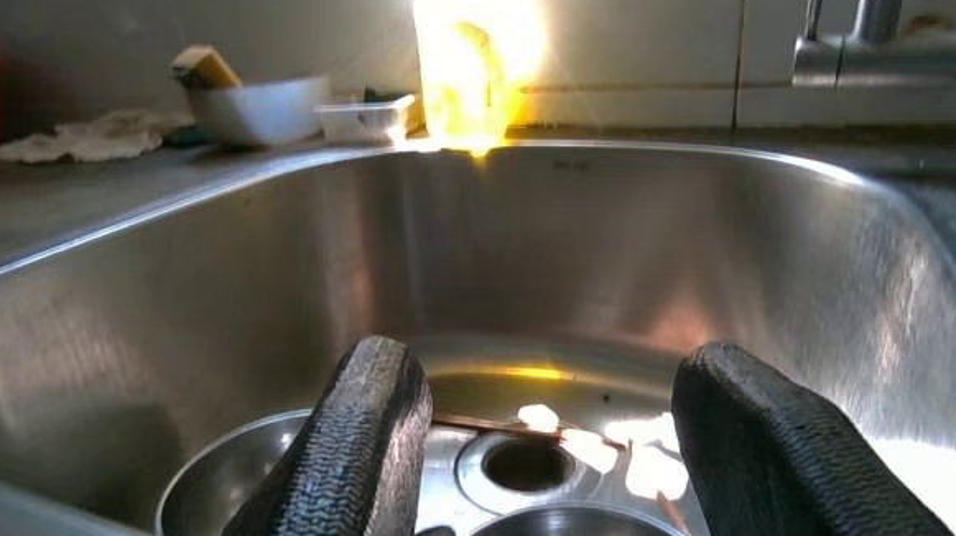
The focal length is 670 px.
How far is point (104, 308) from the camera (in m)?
0.401
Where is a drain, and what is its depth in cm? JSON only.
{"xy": [520, 464], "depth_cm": 51.4}
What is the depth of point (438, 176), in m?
0.581
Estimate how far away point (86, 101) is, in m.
0.847
